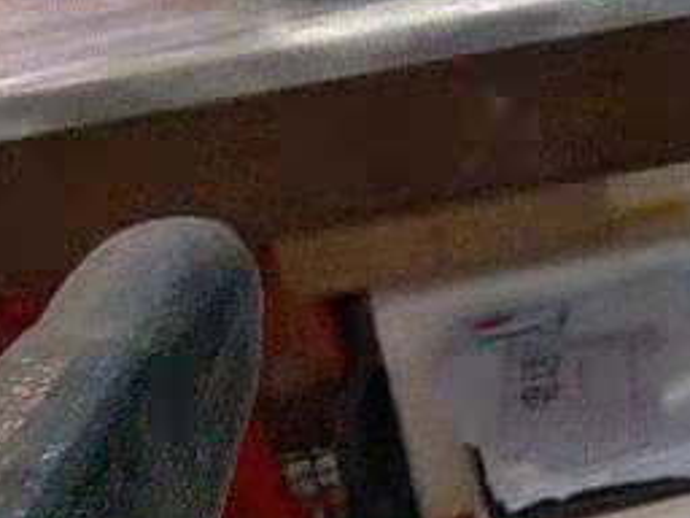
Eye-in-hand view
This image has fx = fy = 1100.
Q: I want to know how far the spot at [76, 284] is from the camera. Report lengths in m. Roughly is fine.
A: 0.09 m
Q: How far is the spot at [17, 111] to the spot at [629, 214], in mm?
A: 720 mm
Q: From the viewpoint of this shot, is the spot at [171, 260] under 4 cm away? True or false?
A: false
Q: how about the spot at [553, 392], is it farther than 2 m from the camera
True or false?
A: false
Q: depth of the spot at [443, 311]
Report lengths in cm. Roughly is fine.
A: 101 cm
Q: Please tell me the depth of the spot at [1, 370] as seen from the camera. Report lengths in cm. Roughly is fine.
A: 8 cm
